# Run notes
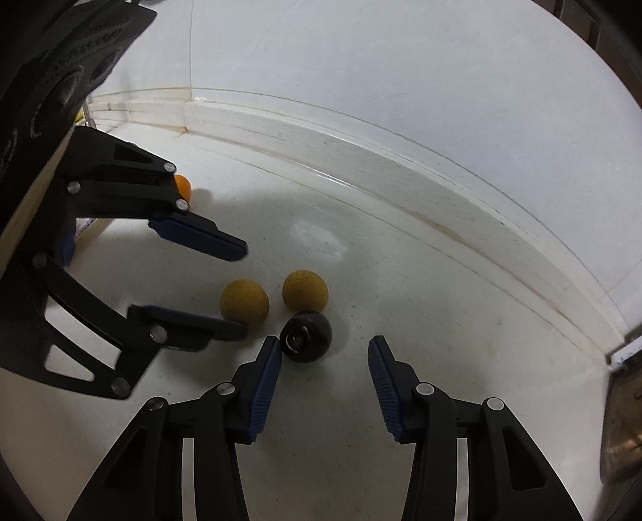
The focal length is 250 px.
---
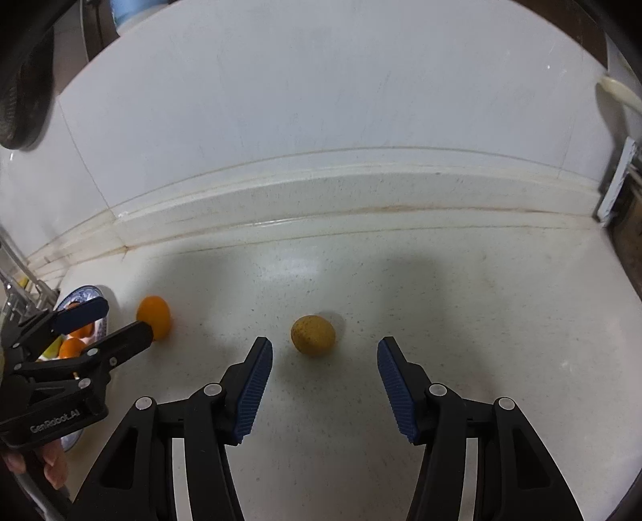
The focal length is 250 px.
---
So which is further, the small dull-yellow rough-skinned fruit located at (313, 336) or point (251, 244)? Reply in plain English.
Of the pair the small dull-yellow rough-skinned fruit located at (313, 336) and point (251, 244), the one farther out is point (251, 244).
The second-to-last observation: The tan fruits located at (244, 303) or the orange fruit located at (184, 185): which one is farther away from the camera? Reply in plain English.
When the tan fruits located at (244, 303) and the orange fruit located at (184, 185) are compared by camera distance, the farther is the orange fruit.
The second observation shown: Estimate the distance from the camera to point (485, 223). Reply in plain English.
The photo places point (485, 223) at a depth of 21 cm.
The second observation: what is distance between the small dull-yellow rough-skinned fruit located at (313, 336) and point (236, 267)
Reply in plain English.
The estimated distance from point (236, 267) to the small dull-yellow rough-skinned fruit located at (313, 336) is 11 cm.
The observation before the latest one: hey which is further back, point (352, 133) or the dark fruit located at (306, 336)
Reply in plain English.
Of the two, point (352, 133) and the dark fruit located at (306, 336), the farther is point (352, 133).
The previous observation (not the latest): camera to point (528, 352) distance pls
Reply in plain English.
The camera's distance to point (528, 352) comes out to 15 cm.
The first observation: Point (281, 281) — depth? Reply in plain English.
The estimated depth of point (281, 281) from the camera is 16 cm.
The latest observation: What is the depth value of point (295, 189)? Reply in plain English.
Point (295, 189) appears at a camera distance of 22 cm.
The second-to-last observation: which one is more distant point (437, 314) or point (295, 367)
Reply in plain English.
Of the pair point (437, 314) and point (295, 367), the one farther out is point (437, 314).
